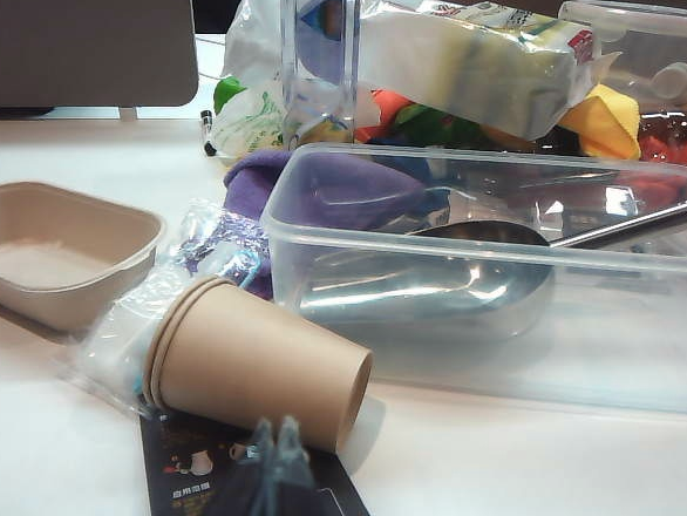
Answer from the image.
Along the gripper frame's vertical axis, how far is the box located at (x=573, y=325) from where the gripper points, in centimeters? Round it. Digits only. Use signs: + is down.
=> 10
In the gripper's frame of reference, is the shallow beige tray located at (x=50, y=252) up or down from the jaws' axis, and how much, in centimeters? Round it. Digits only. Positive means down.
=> 15
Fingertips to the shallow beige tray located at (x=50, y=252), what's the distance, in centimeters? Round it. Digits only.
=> 41
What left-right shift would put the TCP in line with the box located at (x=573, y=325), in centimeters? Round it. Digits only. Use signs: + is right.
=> 14
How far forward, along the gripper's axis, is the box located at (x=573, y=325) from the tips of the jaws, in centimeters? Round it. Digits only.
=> 16
